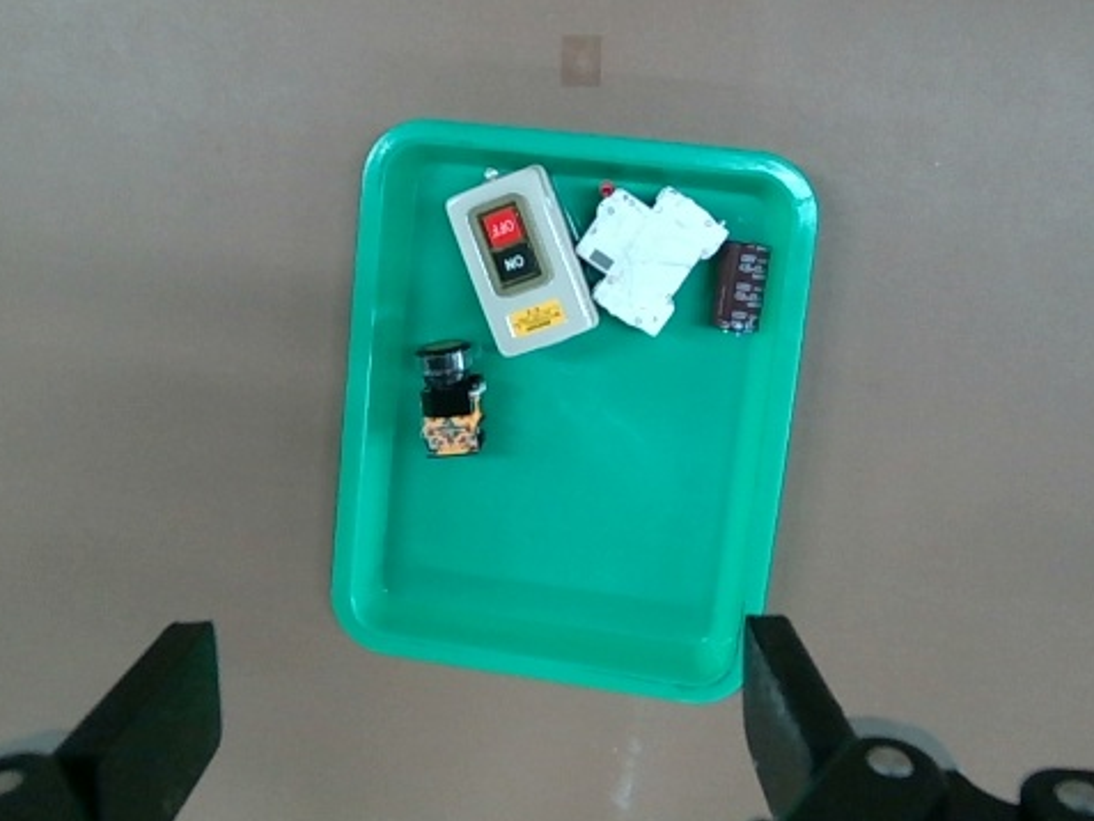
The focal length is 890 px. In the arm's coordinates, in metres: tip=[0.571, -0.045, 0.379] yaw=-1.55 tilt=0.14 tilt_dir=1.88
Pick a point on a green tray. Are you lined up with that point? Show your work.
Green tray: pixel (592, 551)
Going straight down, the gripper lands at: (608, 321)
Error right in the image ≈ -0.011 m
Error up in the image ≈ -0.147 m
Image right, in the arm's axes = (cos(yaw), sin(yaw)) = (cos(-1.55), sin(-1.55)) = (0.021, -1.000)
Image up, in the arm's axes = (-sin(yaw), cos(yaw)) = (1.000, 0.021)
Move = error right × image right + error up × image up = -0.011 × (0.021, -1.000) + (-0.147) × (1.000, 0.021) = (-0.147, 0.008) m
Target = tip + move = (0.571, -0.045) + (-0.147, 0.008) = (0.424, -0.037) m
Length of the move = √((-0.147)² + 0.008²) = 0.147 m
Lined up (within 0.02 m)? 0.147 ≥ 0.02, so no
